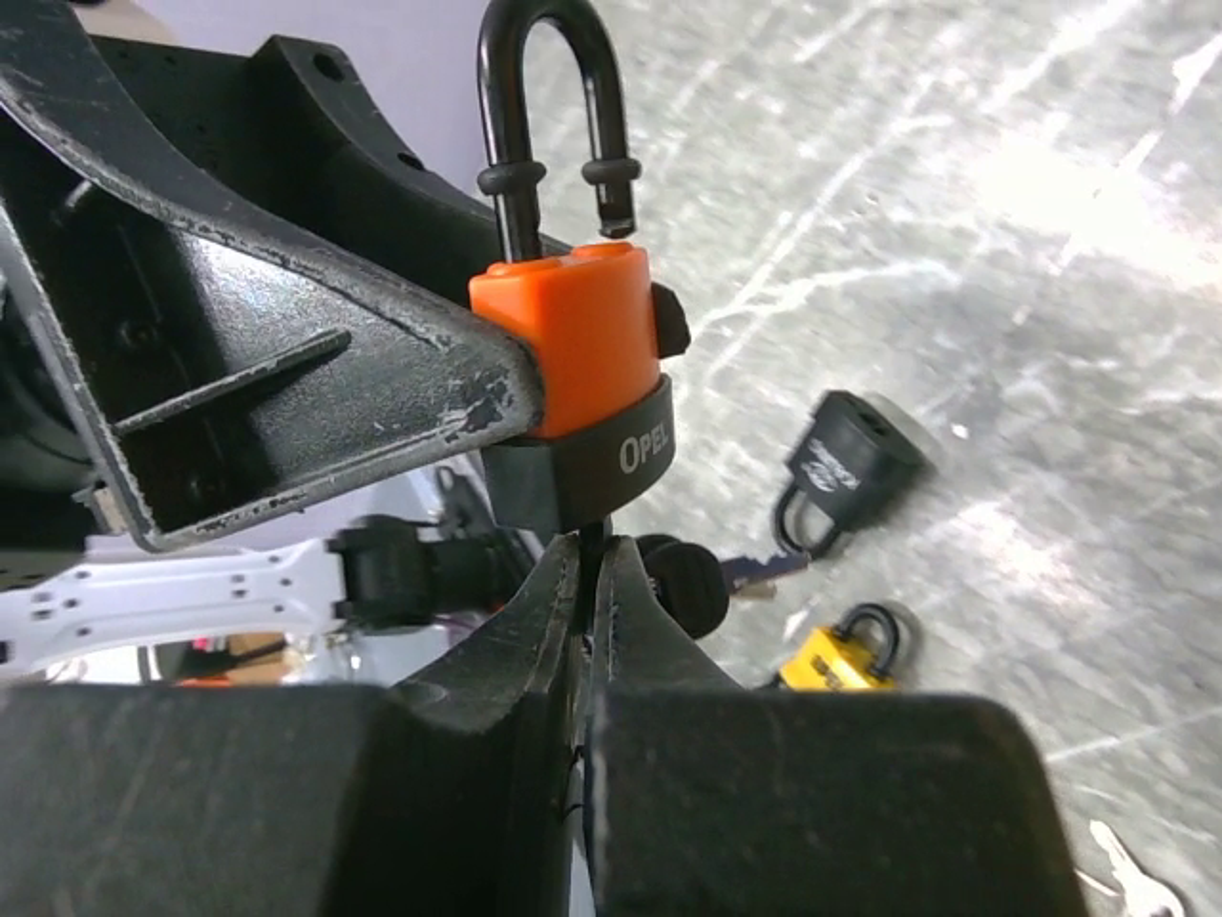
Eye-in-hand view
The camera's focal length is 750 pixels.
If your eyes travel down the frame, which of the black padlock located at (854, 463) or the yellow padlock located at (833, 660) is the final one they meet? The yellow padlock
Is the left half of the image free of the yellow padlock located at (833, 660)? Yes
